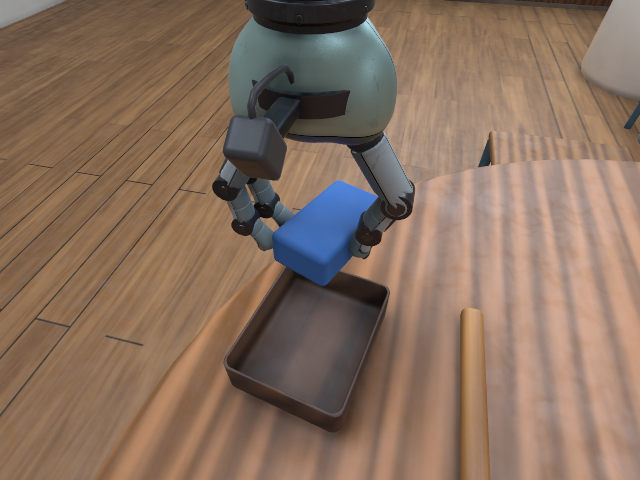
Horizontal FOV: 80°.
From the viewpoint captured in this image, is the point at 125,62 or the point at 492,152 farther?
the point at 125,62

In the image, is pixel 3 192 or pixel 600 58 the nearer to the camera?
pixel 3 192

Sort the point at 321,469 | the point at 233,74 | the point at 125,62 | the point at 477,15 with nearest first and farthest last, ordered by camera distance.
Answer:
the point at 233,74
the point at 321,469
the point at 125,62
the point at 477,15

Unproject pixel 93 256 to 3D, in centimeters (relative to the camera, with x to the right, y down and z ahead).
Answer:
(-89.7, 6.5, 152.1)

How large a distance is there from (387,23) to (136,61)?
209.2 centimetres

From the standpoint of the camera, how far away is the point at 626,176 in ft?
2.020

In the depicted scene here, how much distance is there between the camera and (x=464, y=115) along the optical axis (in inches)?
89.12

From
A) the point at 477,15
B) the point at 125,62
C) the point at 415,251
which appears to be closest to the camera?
the point at 415,251

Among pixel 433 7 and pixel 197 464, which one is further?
pixel 433 7

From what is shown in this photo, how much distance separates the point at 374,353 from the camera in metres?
0.409

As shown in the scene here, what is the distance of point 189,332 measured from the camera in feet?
4.225

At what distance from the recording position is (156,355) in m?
1.232

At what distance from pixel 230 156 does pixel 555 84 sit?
303.7cm

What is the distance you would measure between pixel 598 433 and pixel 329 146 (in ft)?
6.019

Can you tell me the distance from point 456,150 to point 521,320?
174.7cm

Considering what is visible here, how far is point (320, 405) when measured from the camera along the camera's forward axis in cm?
36.9

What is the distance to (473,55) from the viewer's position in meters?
2.869

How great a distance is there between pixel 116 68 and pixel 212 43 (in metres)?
0.755

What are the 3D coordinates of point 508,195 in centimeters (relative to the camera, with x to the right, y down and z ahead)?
(28.7, -6.8, 58.5)

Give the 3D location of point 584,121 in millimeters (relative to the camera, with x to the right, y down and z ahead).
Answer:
(1523, -682, 2211)

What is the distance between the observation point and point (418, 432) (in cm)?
35.5

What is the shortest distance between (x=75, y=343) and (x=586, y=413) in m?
1.397

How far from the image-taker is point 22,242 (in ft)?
5.167
